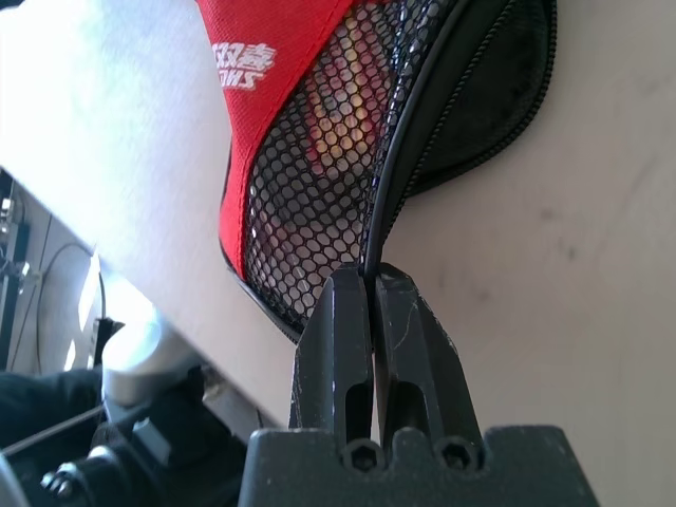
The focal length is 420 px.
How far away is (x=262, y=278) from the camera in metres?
0.135

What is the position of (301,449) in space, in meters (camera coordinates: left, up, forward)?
(0.004, -0.028, 0.060)

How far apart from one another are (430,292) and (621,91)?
74 mm

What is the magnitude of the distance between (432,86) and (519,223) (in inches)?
1.79

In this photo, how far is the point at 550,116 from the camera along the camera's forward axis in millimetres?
116

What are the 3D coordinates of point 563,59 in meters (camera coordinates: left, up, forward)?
(-0.064, 0.054, 0.115)

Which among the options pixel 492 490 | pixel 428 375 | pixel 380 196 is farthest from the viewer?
pixel 380 196

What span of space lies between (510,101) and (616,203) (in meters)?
0.039

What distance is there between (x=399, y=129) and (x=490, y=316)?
0.059 metres

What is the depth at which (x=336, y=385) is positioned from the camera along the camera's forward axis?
3.06 inches

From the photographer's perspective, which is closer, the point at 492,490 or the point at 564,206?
the point at 492,490

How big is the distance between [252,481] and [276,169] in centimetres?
9.8

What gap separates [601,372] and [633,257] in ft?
0.097

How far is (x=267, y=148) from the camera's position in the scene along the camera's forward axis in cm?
13.7

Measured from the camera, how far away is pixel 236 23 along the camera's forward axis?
0.156m

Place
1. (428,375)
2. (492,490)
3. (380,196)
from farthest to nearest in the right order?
1. (380,196)
2. (428,375)
3. (492,490)

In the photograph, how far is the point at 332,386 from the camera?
78mm

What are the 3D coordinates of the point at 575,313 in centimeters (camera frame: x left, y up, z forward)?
(-6.3, -1.6, 10.7)

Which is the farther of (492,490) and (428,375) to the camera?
(428,375)

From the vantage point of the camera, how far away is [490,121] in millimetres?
120

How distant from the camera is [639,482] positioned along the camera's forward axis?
0.096 metres

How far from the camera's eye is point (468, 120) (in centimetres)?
12.3

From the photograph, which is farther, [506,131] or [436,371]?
[506,131]
